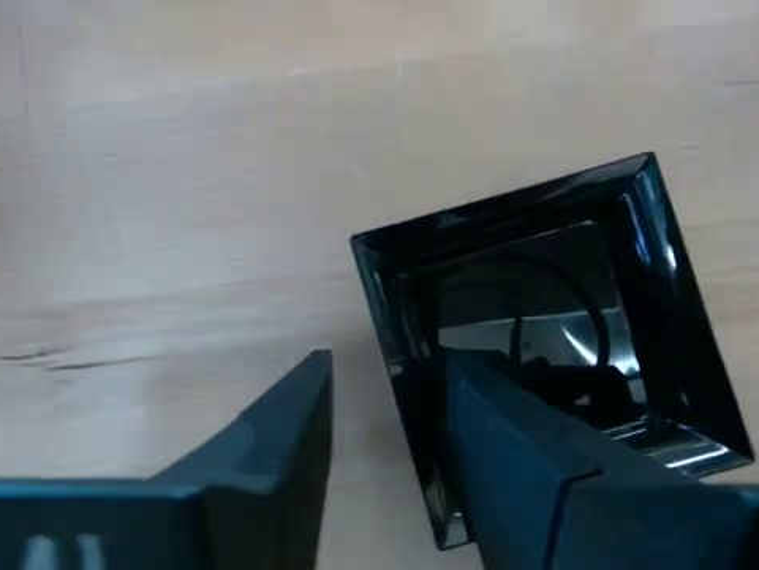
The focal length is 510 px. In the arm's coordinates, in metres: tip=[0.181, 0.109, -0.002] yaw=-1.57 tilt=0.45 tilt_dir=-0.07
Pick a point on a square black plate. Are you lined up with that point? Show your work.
Square black plate: pixel (557, 258)
Going straight down, the gripper lands at: (395, 378)
Error right in the image: about 0.036 m
Error up in the image: about 0.025 m
Image right, in the arm's axes = (cos(yaw), sin(yaw)) = (cos(-1.57), sin(-1.57)) = (0.001, -1.000)
Image up, in the arm's axes = (-sin(yaw), cos(yaw)) = (1.000, 0.001)
Move = error right * image right + error up * image up = 0.036 * (0.001, -1.000) + 0.025 * (1.000, 0.001) = (0.025, -0.036) m
New position = tip + move = (0.181, 0.109) + (0.025, -0.036) = (0.206, 0.073) m
Distance to move = sqrt(0.025^2 + (-0.036)^2) = 0.044 m
Lined up (within 0.02 m)? 0.044 >= 0.02, so no
